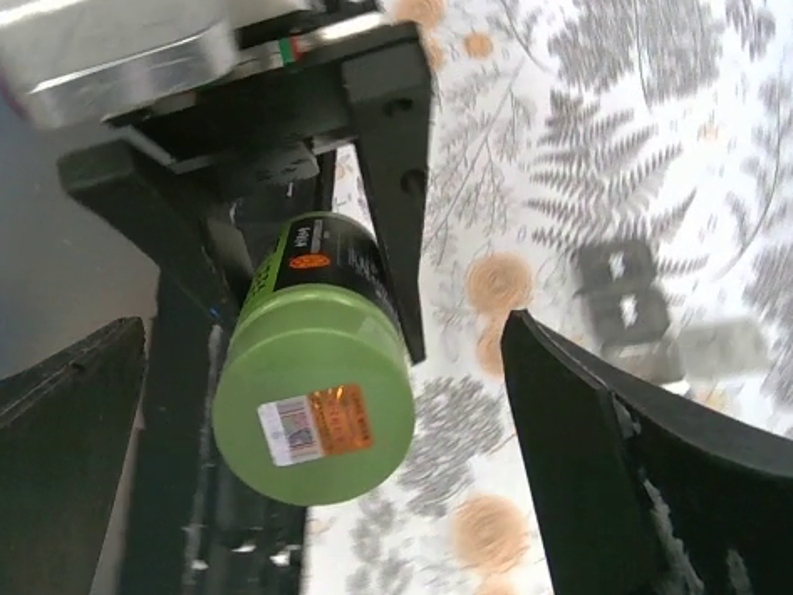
In this image, how far are the gripper's fingertips from the green pill bottle?
Approx. 2.3 centimetres.

